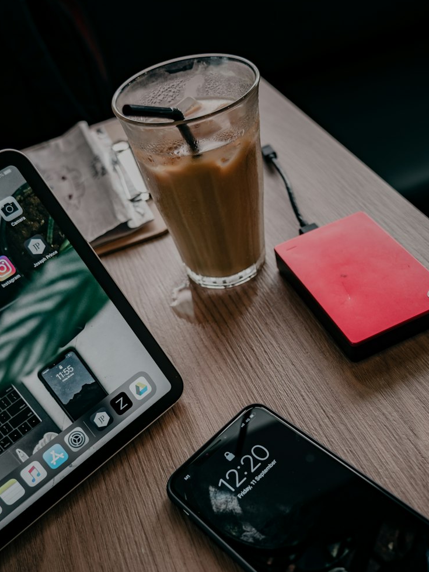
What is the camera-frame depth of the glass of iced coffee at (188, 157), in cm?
44.3
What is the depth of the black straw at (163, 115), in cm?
39.6
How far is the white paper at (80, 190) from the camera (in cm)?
63.6
